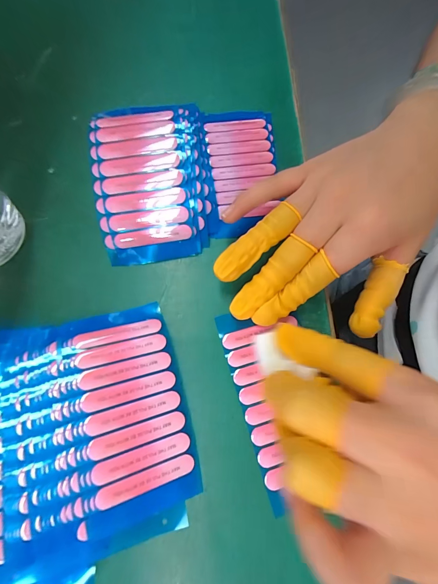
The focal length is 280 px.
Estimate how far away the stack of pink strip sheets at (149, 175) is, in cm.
18.9
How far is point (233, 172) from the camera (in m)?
0.22
